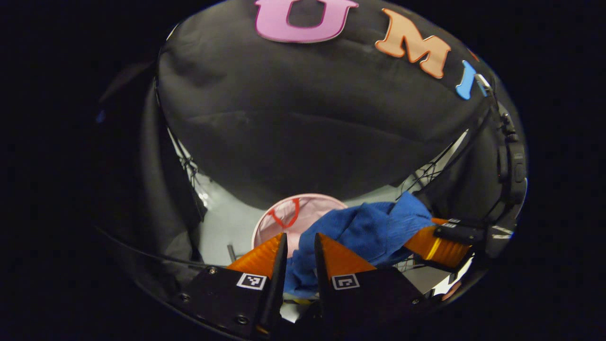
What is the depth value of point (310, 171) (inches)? Approximately 25.7 in.
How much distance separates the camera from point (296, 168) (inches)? Approximately 25.5 in.
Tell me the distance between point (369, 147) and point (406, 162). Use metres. Approximately 0.200 m.
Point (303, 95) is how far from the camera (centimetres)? Approximately 41.0 cm.
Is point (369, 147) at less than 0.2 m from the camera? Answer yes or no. No.
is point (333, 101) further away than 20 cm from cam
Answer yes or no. Yes.
